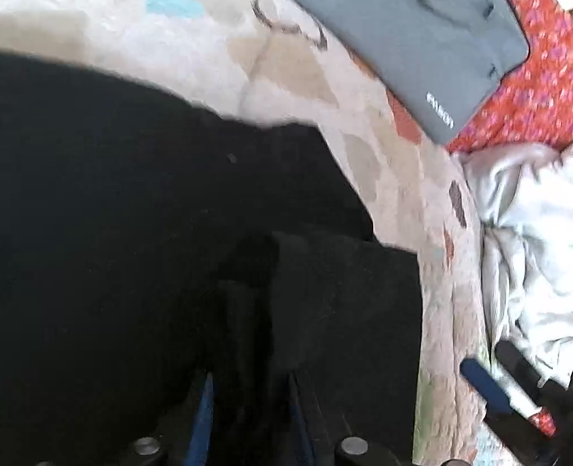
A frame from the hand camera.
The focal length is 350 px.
the pants located at <2, 260> distance to camera: 3.3 in.
estimated 3D distance, the pants located at <2, 260> to point <447, 81>: 22.2 in.
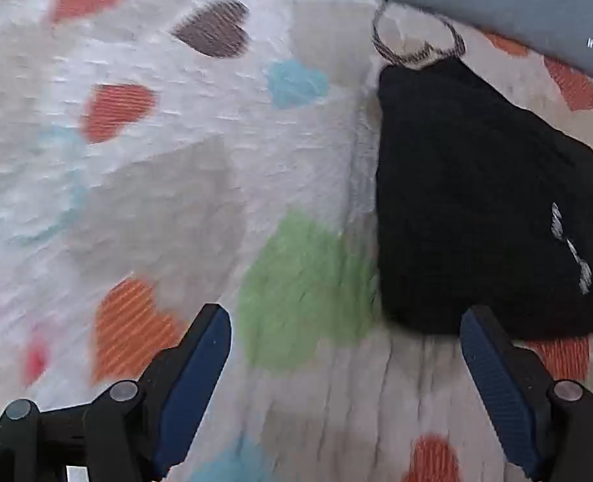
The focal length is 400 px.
the black pants located at <484, 202> distance to camera: 7.9 in.
estimated 3D distance, the heart-print bedspread located at <103, 170> to point <580, 205>: 13.1 in.
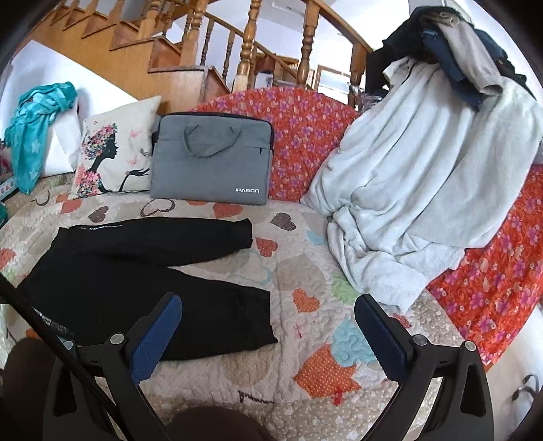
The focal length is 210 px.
the heart-patterned quilt located at <305, 373> distance to camera: 9.6 in.
estimated 3D distance, the grey laptop bag located at <210, 159> to point <260, 129>: 7.3 in.
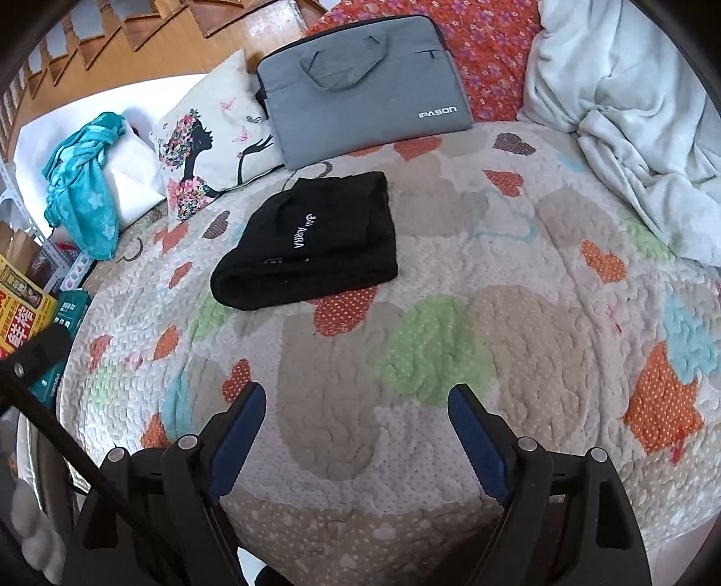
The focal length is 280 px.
the laptop bag located at <360, 85> distance to camera: 15.6 in.
estimated 3D distance, point <504, 181> to the quilt located at <450, 360>: 10.3 in.
